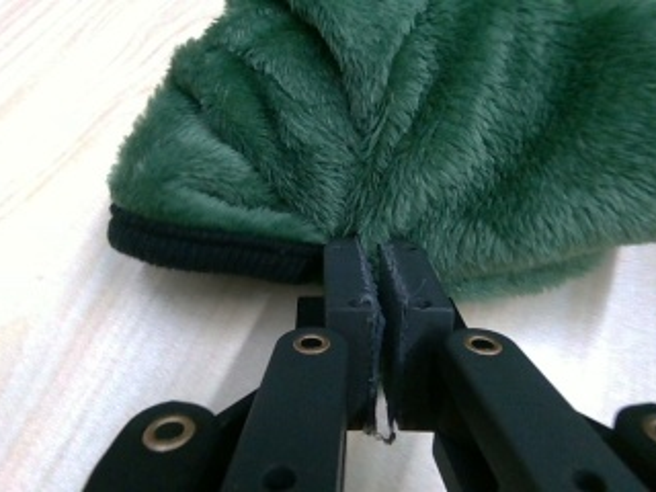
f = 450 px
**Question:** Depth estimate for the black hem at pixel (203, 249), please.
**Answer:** The black hem at pixel (203, 249) sits about 0.091 m away.

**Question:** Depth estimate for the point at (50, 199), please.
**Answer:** The point at (50, 199) sits about 0.129 m away.

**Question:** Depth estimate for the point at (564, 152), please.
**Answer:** The point at (564, 152) sits about 0.086 m away.

